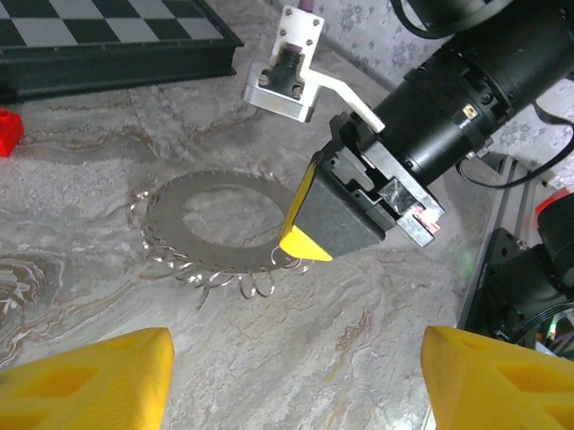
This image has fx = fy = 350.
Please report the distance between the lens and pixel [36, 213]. I'd say 26.0 centimeters.
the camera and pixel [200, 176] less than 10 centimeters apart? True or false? False
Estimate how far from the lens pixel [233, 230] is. Estimated at 31.4 centimeters.
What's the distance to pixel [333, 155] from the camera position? It's 19.9 centimeters away.
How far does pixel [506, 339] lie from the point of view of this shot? Depth: 34.2 centimeters.
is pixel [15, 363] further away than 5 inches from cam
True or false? True
